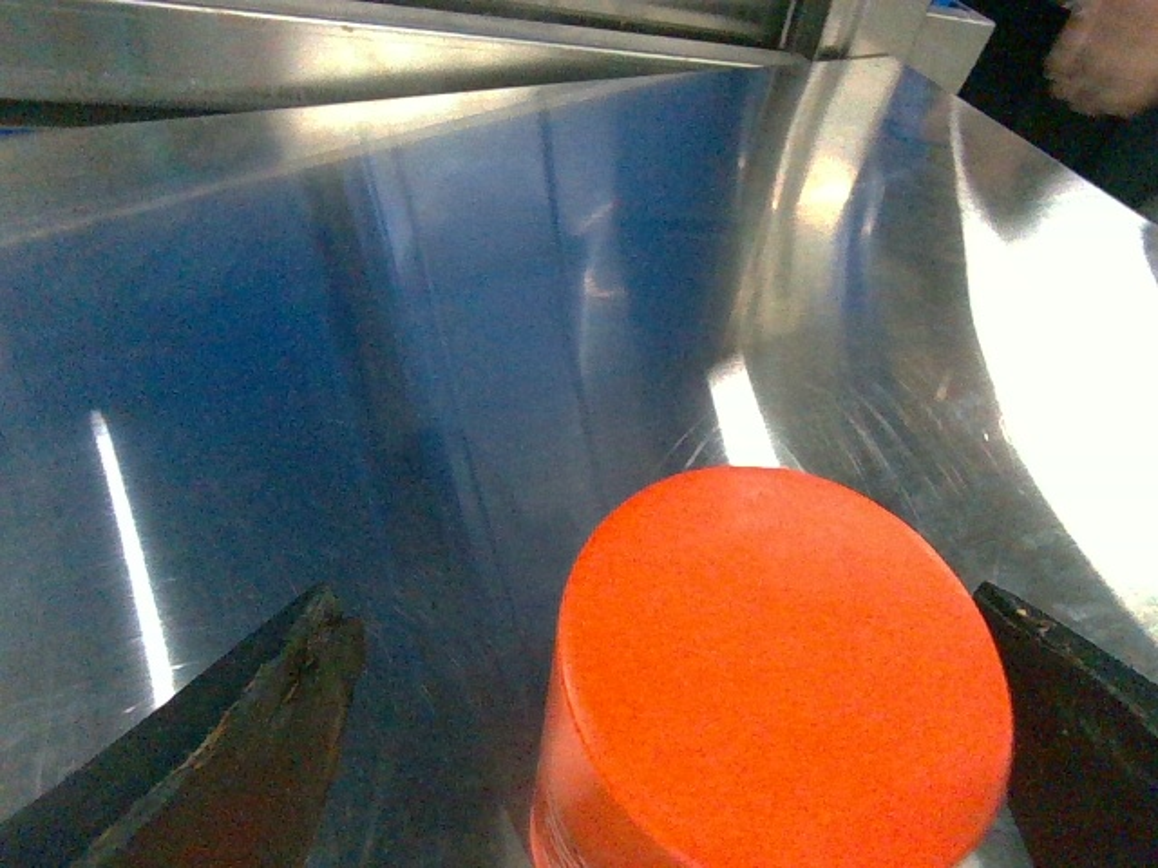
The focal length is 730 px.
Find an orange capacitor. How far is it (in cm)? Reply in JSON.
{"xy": [778, 671], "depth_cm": 6.7}
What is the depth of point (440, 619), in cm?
16.3
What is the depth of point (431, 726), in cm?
14.2
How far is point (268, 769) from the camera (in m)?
0.076
